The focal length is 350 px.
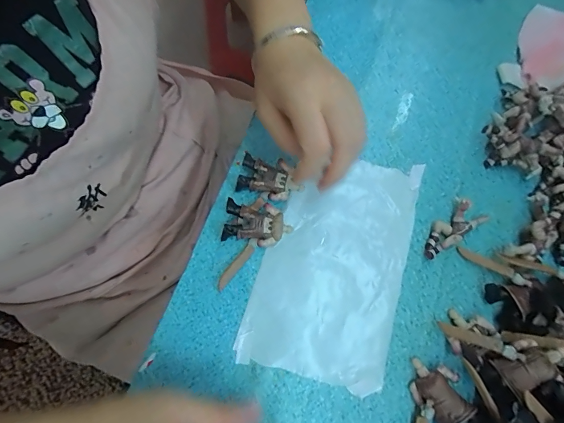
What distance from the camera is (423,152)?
0.339 metres

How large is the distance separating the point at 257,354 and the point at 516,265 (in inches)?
8.85

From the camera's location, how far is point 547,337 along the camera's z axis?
0.259m

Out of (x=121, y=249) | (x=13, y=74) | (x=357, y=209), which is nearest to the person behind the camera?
(x=13, y=74)

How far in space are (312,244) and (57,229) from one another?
204 mm

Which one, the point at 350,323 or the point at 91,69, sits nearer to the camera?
the point at 91,69

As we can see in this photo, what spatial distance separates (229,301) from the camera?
0.294 metres

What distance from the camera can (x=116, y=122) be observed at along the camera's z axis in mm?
264

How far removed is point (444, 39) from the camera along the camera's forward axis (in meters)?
0.386

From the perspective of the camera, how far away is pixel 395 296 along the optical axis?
295 millimetres

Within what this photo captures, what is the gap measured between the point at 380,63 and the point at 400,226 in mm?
182

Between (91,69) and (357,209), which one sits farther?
(357,209)

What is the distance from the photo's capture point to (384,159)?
33.6 cm

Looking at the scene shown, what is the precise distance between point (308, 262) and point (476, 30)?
32.4cm

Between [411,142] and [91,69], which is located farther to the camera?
[411,142]

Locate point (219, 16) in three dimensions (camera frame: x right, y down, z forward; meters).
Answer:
(-0.183, -0.575, 1.024)

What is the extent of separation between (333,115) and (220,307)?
17.9 centimetres

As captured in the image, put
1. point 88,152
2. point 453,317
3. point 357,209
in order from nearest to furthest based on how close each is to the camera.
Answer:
point 88,152
point 453,317
point 357,209

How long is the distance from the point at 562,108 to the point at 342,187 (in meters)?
0.210

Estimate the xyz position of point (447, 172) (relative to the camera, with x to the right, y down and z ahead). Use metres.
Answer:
(0.159, -0.037, 0.332)

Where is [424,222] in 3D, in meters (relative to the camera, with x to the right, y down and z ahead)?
(0.129, 0.010, 0.315)

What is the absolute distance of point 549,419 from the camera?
0.720ft

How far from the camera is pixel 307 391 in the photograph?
27.0cm
